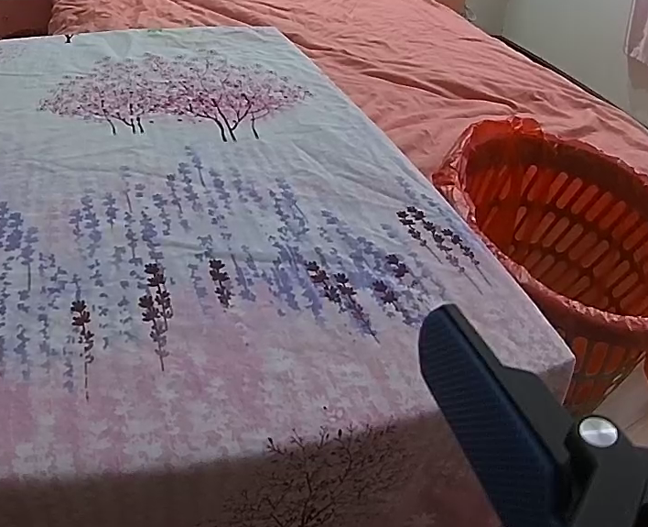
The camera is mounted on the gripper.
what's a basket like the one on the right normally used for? It's normally used for holding things such as laundry or rubbish.
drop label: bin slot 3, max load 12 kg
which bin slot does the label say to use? The label says bin slot 3.
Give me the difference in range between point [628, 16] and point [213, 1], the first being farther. 0.8 m
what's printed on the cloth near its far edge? Trees with pink blossom
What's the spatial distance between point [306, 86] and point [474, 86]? 0.9 m
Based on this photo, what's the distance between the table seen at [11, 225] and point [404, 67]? 1.3 m
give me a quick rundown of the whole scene A flat surface covered with a floral printed cloth fills most of the view, with a red slotted basket to its right. Behind them is a large spread of wrinkled coral-pink fabric that looks like bedding. A dark gripper finger reaches in from the lower right.
